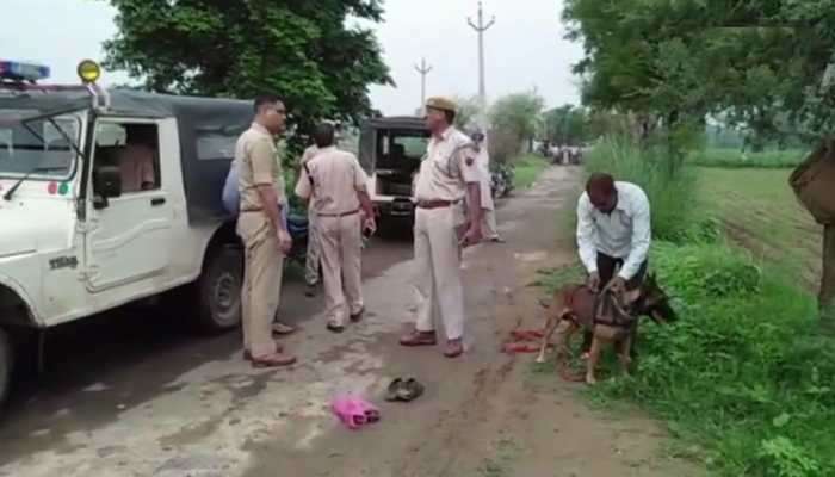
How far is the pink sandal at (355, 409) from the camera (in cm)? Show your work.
Opposite edges: (332, 411), (379, 411)
Real size ~ 28.4 cm
Size in the image = 379 - 332 = 47 px
Focal length ~ 890 px
Distance from the camera = focal length * real size / size in the image = 890 * 28.4 / 47 = 537.8 cm
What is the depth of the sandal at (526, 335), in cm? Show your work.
Opposite edges: (509, 334), (543, 334)
Real size ~ 28.3 cm
Size in the image = 543 - 509 = 34 px
Distance from the camera = focal length * real size / size in the image = 890 * 28.3 / 34 = 740.8 cm
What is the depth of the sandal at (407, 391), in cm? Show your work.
Opposite edges: (386, 389), (424, 389)
Real size ~ 24.8 cm
Size in the image = 424 - 386 = 38 px
Distance from the camera = focal length * real size / size in the image = 890 * 24.8 / 38 = 580.8 cm
